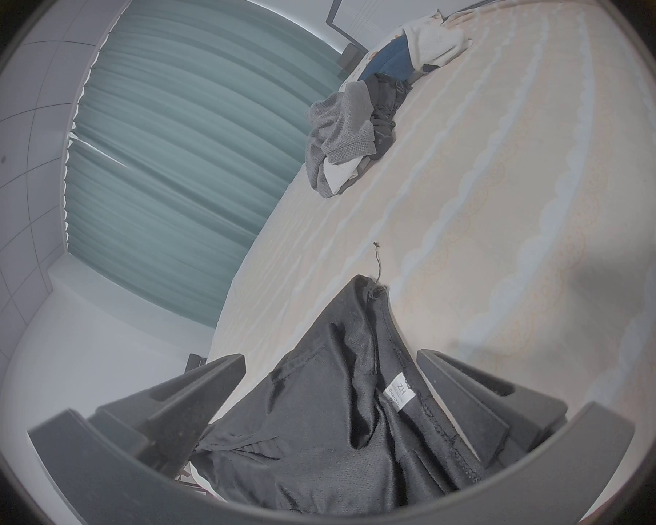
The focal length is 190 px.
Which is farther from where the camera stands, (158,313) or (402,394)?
(158,313)

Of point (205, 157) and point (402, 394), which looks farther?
point (205, 157)

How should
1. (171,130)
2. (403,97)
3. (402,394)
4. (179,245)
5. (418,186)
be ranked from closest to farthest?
1. (402,394)
2. (418,186)
3. (403,97)
4. (171,130)
5. (179,245)

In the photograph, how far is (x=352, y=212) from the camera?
27.9 centimetres

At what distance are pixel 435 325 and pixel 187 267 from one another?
2.29m

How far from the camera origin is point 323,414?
0.433ft

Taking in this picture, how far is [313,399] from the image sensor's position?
150 mm

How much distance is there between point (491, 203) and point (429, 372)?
12.4 centimetres

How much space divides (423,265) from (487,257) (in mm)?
50

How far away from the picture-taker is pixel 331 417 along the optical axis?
0.406 ft

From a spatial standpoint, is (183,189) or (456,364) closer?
(456,364)

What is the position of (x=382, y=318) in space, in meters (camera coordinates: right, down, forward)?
(0.044, 0.046, 0.149)

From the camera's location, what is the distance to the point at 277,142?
1.30 m

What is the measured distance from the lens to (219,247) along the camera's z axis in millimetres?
1709

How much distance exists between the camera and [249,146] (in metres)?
1.27

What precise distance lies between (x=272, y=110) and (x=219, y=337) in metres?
1.58

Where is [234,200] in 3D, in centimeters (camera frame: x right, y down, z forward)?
(-81.7, -54.0, 149.2)

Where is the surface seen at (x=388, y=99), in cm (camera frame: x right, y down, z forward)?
(13.0, -34.7, 31.6)

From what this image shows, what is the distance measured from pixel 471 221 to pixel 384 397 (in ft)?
0.46

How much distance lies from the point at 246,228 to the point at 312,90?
1.30m

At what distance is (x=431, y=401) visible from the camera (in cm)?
8.7

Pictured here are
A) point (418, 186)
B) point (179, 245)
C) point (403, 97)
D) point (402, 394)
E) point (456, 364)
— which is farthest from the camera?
point (179, 245)

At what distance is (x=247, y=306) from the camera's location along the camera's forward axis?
592mm
